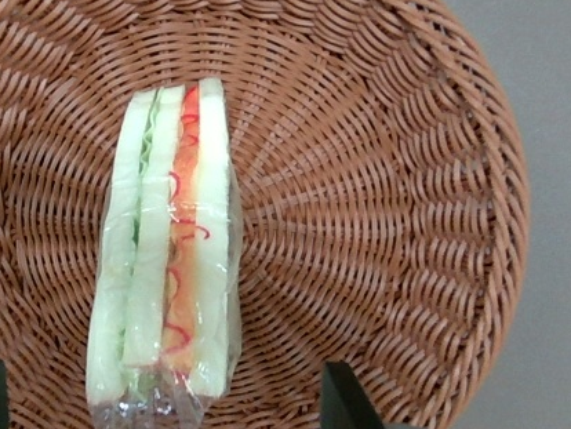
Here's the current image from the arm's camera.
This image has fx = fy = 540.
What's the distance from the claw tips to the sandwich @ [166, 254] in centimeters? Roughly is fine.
5
